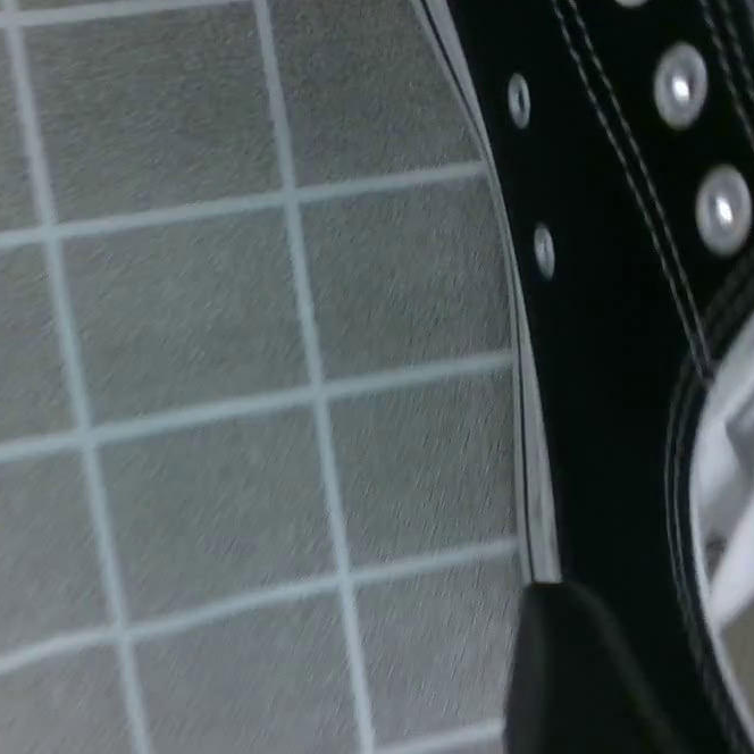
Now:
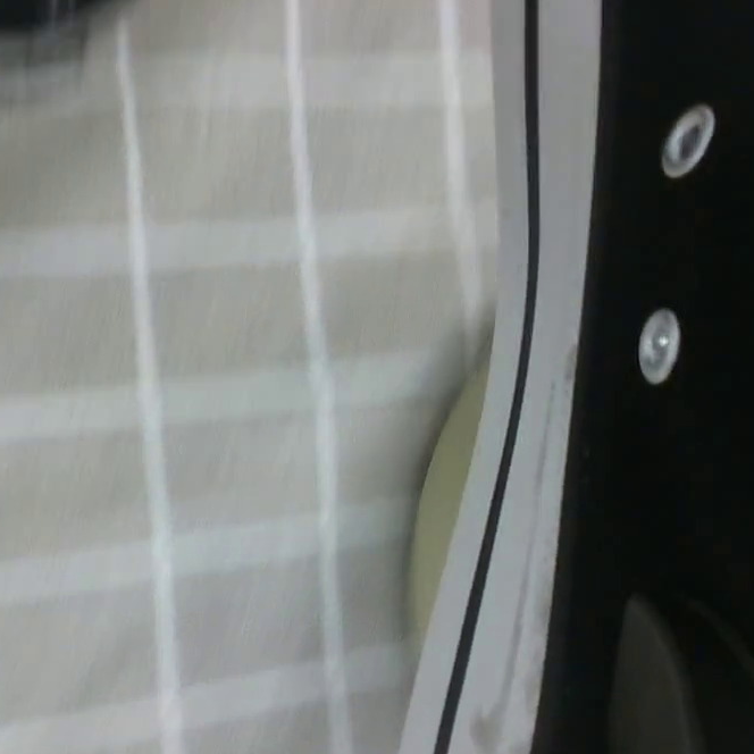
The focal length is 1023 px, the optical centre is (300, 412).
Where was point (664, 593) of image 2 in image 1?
on the gripper
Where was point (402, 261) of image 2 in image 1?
out of view
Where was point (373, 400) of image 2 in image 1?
out of view
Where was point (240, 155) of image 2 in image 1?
out of view
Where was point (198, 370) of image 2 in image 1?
out of view
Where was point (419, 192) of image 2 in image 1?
out of view
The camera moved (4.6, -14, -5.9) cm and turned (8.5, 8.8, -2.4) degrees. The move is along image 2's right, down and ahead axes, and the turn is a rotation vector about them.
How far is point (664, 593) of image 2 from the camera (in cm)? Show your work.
Same point in image 1: it moves with the camera, so can't triangulate
Depth by eye ≈ 11.1 cm
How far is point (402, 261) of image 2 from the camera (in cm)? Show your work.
Same point in image 1: out of view, so can't triangulate
Depth by eye ≈ 30.7 cm
